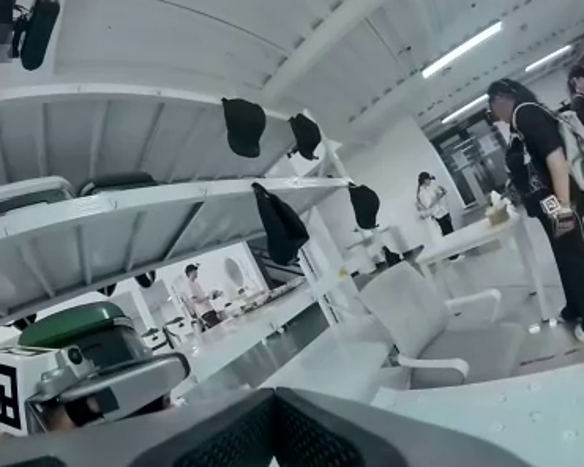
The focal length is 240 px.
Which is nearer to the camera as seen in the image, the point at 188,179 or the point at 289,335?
the point at 188,179

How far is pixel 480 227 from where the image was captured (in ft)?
5.357

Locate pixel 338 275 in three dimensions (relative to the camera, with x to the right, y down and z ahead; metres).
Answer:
(0.186, 0.162, 0.922)

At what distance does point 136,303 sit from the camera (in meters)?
4.925

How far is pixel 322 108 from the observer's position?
328.4 centimetres

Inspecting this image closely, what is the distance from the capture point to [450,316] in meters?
1.122

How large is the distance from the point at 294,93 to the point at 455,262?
3.590 metres

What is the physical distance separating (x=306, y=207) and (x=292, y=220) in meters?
0.864

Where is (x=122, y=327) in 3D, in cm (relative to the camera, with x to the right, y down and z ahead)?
(-40.8, 21.4, 46.2)

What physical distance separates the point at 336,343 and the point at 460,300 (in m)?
0.724

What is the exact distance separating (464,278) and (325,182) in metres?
2.849

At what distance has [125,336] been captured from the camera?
457mm

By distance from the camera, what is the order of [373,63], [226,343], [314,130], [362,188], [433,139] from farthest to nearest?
[433,139] → [373,63] → [362,188] → [314,130] → [226,343]

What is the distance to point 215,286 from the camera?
4.038m

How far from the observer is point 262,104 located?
239.7 cm

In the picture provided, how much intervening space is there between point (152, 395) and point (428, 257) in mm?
1868

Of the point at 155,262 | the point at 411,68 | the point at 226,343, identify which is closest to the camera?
the point at 226,343

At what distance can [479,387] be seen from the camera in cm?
40.8

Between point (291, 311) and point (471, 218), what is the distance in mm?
4718

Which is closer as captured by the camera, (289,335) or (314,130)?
(314,130)

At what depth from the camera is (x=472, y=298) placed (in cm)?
103.1

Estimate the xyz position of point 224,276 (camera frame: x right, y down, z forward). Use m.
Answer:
(-1.172, 0.742, 3.993)

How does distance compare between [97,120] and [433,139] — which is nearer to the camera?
[97,120]
